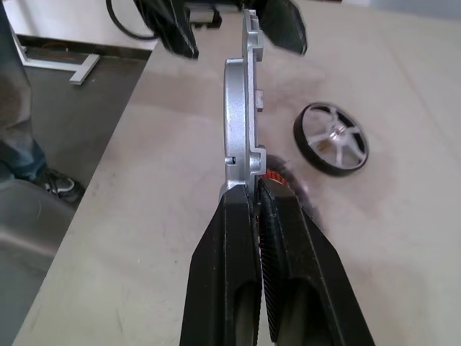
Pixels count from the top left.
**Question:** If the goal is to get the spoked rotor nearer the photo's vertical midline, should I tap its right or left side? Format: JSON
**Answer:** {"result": "right"}

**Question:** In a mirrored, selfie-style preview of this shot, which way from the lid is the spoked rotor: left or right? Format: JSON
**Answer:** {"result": "left"}

